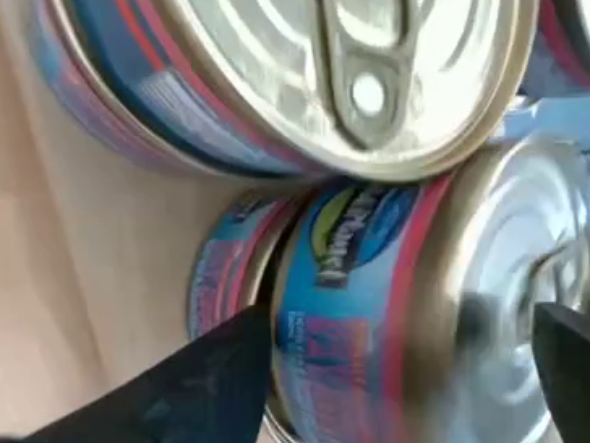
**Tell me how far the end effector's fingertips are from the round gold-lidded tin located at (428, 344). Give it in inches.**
That's about 0.6 in.

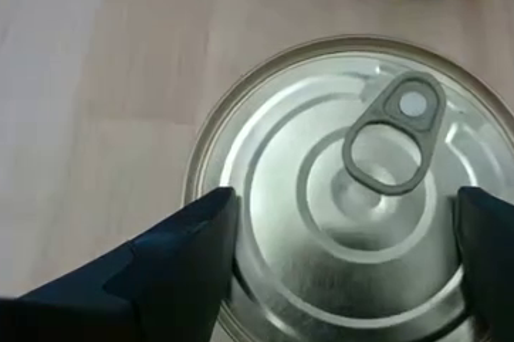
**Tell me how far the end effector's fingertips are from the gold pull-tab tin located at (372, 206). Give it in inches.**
That's about 0.4 in.

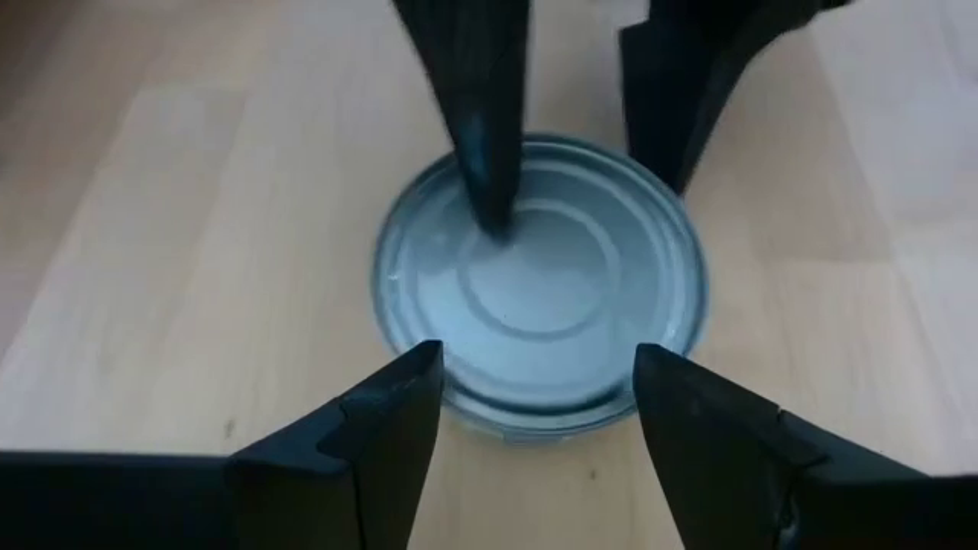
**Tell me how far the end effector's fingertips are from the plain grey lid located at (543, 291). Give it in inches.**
That's about 0.9 in.

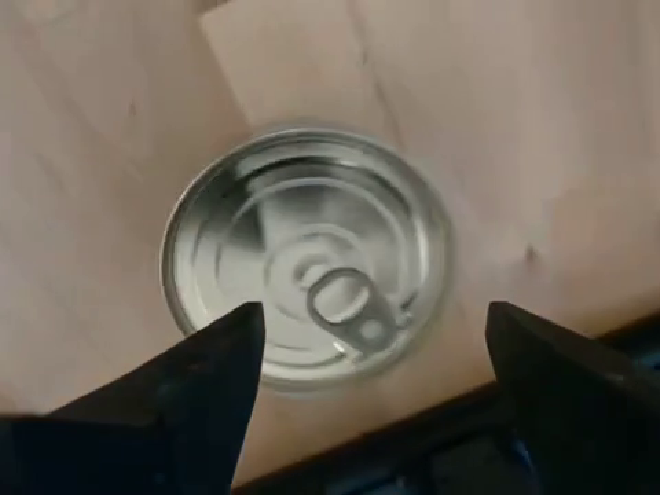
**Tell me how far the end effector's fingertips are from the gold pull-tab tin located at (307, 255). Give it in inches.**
That's about 2.4 in.

